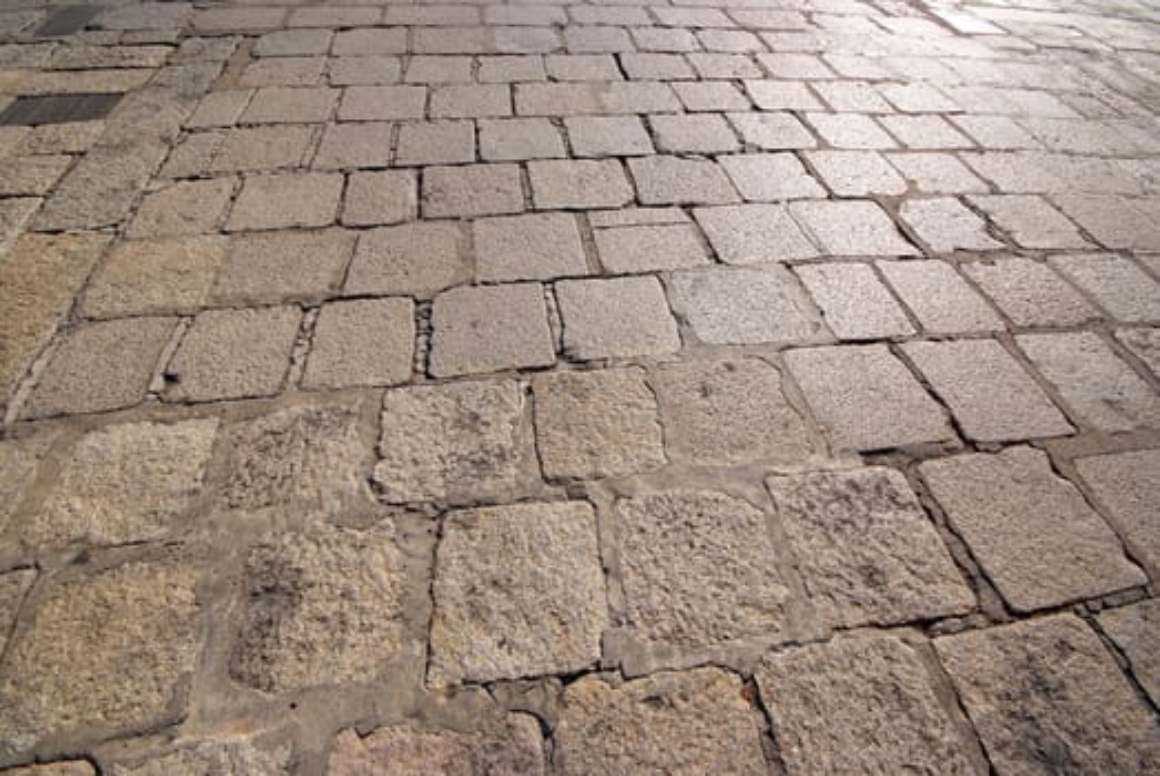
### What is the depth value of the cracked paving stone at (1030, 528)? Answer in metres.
Estimated at 1.212 metres.

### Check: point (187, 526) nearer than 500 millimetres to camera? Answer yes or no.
No

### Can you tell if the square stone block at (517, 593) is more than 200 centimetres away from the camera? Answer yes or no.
No

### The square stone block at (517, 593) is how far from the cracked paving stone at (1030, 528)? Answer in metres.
Just about 0.882 metres.

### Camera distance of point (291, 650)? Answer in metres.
Close to 1.025 metres.

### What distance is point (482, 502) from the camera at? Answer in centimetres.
I'd say 120.2 centimetres.

